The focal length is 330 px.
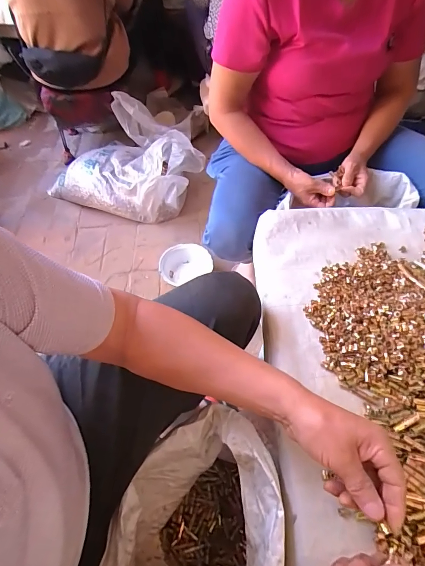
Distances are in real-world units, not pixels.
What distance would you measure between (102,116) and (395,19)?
3.408 feet

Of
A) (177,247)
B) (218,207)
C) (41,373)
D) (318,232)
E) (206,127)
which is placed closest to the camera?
(41,373)

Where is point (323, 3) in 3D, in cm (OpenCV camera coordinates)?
(20.4, -51.4, 60.7)

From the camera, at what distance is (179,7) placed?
1.339 meters

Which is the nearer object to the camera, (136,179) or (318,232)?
(318,232)

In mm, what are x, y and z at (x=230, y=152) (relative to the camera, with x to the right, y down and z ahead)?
(44, -324, 819)

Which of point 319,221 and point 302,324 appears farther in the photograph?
point 319,221

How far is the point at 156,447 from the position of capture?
493 millimetres

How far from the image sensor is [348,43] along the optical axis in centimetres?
66.0

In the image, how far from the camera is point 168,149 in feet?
4.350

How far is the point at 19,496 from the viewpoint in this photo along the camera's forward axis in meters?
0.283

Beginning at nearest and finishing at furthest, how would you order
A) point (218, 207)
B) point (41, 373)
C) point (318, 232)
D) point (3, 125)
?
point (41, 373) → point (318, 232) → point (218, 207) → point (3, 125)

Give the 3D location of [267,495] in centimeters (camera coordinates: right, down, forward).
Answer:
(7.4, 28.6, 44.4)

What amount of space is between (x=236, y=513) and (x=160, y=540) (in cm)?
16.2

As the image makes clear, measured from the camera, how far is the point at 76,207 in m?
1.304

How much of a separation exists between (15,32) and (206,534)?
1880 mm

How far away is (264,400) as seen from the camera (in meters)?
0.374

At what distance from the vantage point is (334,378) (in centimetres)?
51.2

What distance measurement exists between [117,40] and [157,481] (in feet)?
4.227

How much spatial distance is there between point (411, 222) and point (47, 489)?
2.550ft

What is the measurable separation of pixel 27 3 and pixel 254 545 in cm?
147.3

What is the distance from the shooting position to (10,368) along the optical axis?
0.932ft

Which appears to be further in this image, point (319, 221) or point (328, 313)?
point (319, 221)
